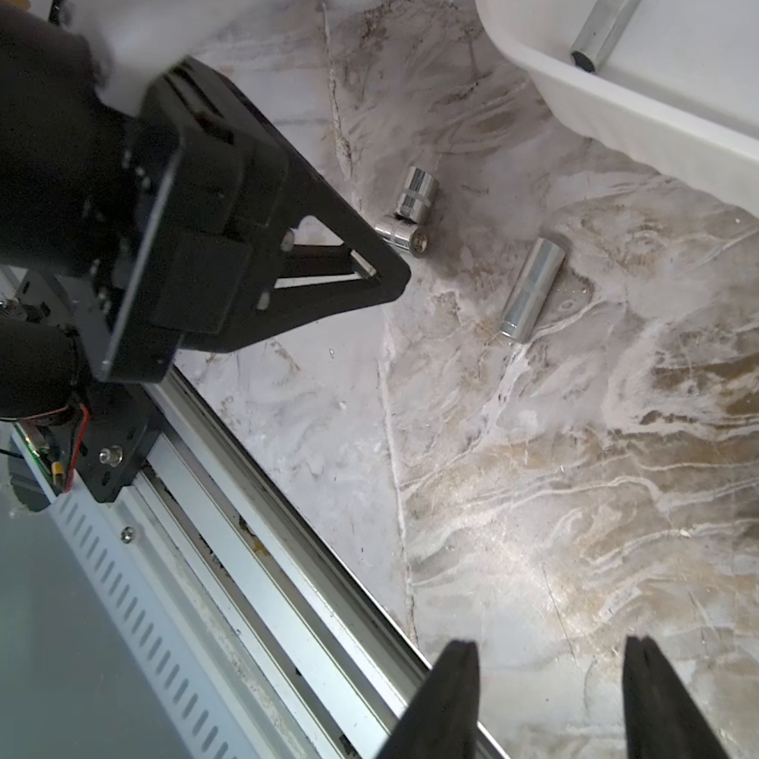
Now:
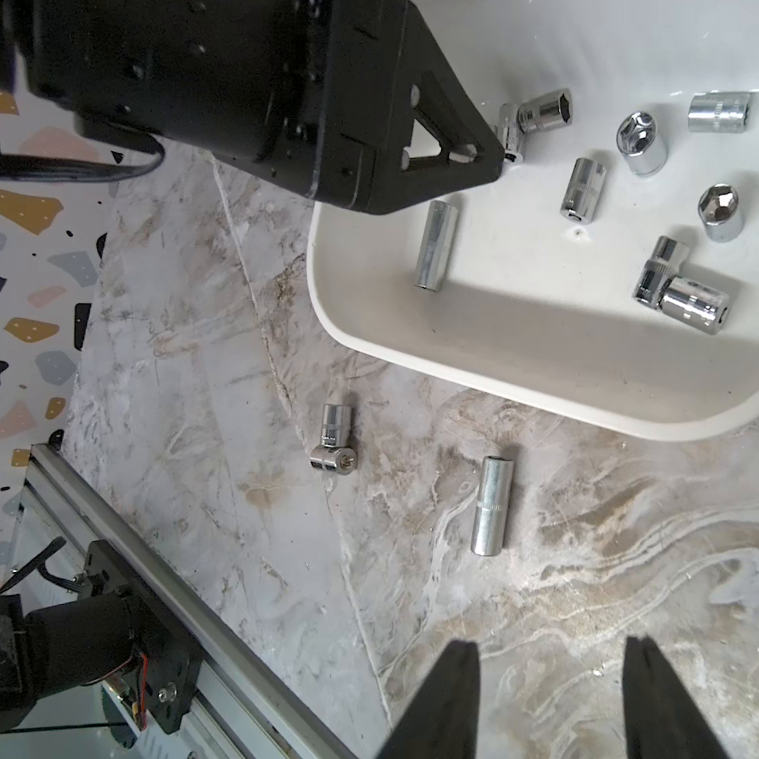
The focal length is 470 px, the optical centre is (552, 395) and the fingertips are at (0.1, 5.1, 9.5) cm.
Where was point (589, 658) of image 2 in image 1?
[679, 517]
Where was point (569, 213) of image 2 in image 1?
out of view
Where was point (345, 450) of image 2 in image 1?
[420, 229]
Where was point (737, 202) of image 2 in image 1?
out of view
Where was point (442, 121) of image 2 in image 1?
out of view
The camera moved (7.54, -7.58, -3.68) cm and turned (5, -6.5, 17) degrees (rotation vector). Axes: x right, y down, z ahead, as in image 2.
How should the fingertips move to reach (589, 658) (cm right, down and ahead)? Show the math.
In image 1: (679, 517)
Lens distortion: small
With the camera's turn undone = (679, 517) rotated by (-5, 6.5, -17) degrees = (780, 514)
Parallax in x = 780 − 589 = 191 px
Pixels from centre = 780 − 552 = 228 px
Depth = (focal length × move right − pixels from centre × move ahead) / parallax = (470 × 7.54 − 228 × (-3.68)) / 191 = (3543.8 − (-839.04)) / 191 = 4382.84 / 191 = 22.9 cm
Right of the camera ≈ 1.8 cm
Down from the camera ≈ 12.0 cm
From the fingertips = (right, down, depth) − fingertips = (1.8, 12.0, 22.9) − (0.1, 5.1, 9.5) = (1.7, 6.9, 13.4) cm
Between the fingers? no
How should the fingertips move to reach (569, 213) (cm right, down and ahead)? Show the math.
In image 1: out of view, so can't triangulate
Depth ≈ 24.3 cm
Right of the camera ≈ 0.9 cm
Down from the camera ≈ -8.8 cm
From the fingertips = (right, down, depth) − fingertips = (0.9, -8.8, 24.3) − (0.1, 5.1, 9.5) = (0.8, -13.9, 14.8) cm
Between the fingers? no
